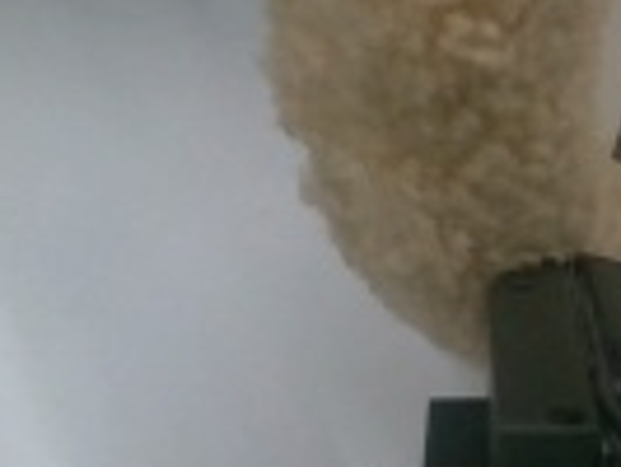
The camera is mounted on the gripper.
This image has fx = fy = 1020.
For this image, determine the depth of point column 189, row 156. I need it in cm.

It's about 18.4cm away.

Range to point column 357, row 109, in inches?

Its depth is about 4.1in.

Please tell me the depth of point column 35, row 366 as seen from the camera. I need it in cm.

It's 16.7cm away.

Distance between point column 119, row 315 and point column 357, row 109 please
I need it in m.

My estimate is 0.079m.

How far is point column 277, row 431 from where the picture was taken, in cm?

Its depth is about 15.7cm.

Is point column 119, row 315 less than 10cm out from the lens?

Nope.

